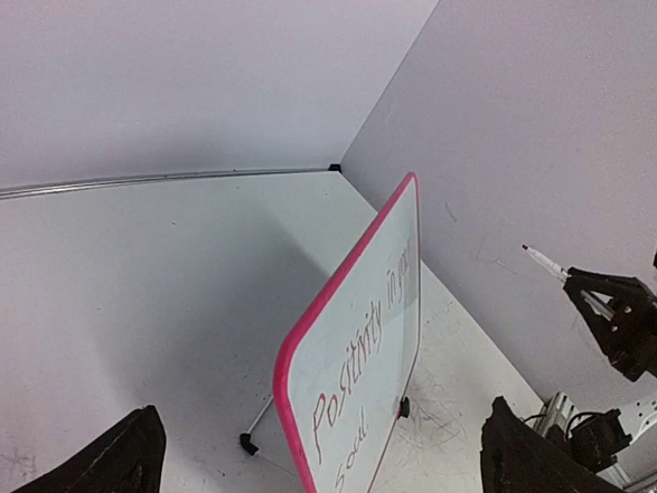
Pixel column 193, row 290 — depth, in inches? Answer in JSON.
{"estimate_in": 18.7}
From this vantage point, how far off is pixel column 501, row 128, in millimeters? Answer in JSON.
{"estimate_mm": 669}
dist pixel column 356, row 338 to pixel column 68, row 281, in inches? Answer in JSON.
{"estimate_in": 13.9}
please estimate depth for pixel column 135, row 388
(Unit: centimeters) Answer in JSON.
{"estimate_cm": 34.6}
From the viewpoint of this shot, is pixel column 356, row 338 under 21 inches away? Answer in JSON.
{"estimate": true}
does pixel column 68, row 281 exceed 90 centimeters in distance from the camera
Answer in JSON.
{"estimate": false}
